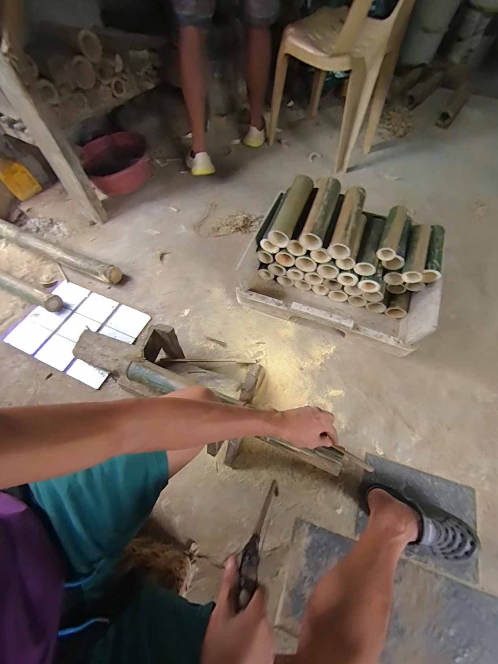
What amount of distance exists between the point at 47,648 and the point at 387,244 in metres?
0.97

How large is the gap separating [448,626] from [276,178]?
5.492 ft

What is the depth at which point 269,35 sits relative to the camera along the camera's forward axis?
1018 millimetres

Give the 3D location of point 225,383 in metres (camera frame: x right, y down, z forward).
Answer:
(-0.068, 0.146, 0.752)

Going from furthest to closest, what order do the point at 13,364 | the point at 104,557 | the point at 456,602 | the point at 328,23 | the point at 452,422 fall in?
1. the point at 328,23
2. the point at 13,364
3. the point at 452,422
4. the point at 456,602
5. the point at 104,557

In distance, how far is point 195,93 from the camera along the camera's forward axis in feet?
3.17

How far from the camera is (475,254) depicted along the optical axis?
109.3 centimetres

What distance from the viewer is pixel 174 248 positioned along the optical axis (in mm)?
1108

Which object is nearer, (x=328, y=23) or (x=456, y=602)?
(x=456, y=602)

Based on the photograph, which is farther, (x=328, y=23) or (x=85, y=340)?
(x=328, y=23)

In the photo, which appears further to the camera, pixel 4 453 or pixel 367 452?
pixel 367 452

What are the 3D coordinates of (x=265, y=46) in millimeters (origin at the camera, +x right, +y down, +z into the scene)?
(67, -1144, 1057)

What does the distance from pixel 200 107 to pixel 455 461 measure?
1.50 metres

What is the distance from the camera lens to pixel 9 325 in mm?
1010

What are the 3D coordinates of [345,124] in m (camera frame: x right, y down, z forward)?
(0.393, -0.846, 1.074)

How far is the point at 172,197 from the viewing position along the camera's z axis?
122.5cm

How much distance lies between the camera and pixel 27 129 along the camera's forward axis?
1.02 m

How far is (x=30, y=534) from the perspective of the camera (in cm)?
35.7

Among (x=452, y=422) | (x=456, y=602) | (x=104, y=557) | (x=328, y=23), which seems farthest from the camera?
(x=328, y=23)

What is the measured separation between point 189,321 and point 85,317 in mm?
396

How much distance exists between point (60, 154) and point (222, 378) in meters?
1.00

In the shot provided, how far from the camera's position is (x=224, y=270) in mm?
1060

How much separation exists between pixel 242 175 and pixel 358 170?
55.7cm
